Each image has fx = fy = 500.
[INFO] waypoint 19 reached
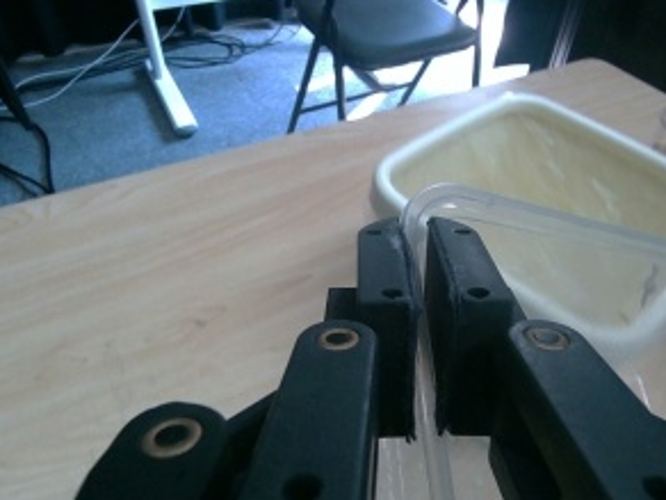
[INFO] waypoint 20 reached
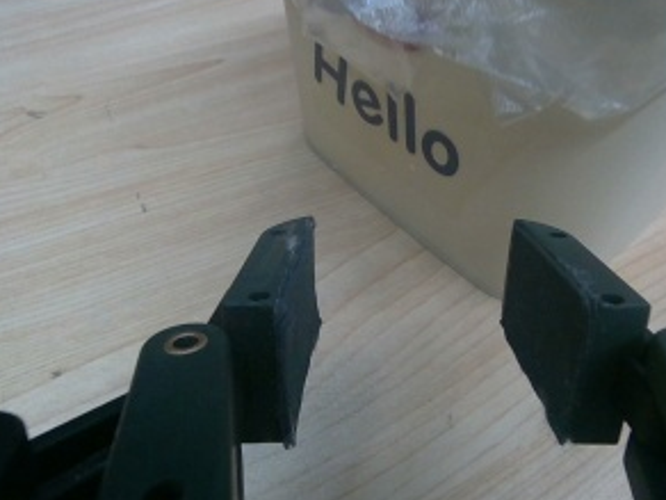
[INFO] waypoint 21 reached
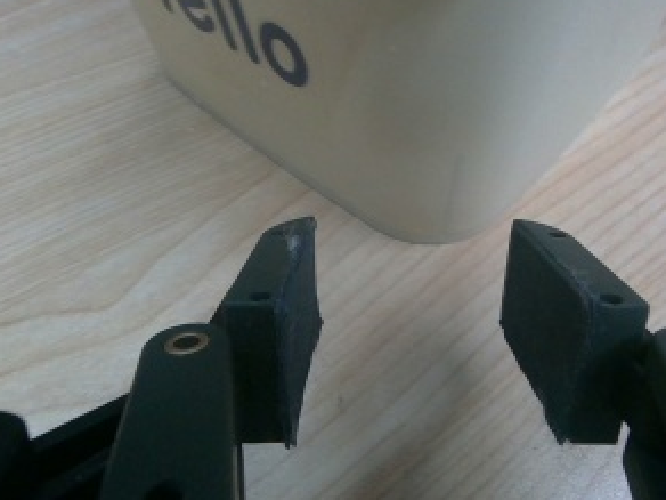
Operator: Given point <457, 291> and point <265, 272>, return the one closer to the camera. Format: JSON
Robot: {"answer": "point <265, 272>"}
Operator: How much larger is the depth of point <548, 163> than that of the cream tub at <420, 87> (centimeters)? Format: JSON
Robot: {"answer_cm": 5.2}
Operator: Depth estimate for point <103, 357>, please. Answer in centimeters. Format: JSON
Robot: {"answer_cm": 12.7}
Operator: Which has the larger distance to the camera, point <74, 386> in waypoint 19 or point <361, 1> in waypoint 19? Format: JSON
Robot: {"answer": "point <361, 1> in waypoint 19"}
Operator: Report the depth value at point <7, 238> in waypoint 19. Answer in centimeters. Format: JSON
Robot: {"answer_cm": 43.6}
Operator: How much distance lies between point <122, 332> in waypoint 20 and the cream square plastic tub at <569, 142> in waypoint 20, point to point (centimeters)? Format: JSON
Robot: {"answer_cm": 14.7}
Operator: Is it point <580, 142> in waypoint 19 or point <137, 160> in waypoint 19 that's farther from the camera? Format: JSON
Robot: {"answer": "point <137, 160> in waypoint 19"}
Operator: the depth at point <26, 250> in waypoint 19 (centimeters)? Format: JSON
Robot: {"answer_cm": 42.8}
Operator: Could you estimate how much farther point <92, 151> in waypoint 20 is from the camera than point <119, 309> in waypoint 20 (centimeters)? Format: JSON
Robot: {"answer_cm": 5.0}
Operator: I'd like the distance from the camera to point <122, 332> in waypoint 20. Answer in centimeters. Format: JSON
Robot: {"answer_cm": 17.0}
